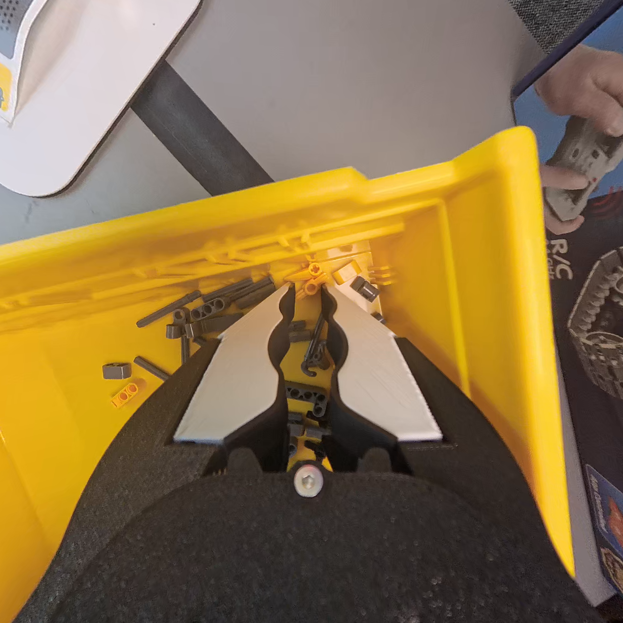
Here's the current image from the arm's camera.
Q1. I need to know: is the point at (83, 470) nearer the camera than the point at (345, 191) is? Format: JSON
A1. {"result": false}

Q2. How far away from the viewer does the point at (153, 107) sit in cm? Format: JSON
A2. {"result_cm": 14.4}

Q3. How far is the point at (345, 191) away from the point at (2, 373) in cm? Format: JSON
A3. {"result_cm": 24.2}

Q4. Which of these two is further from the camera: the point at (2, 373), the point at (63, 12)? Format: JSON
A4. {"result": "point at (2, 373)"}

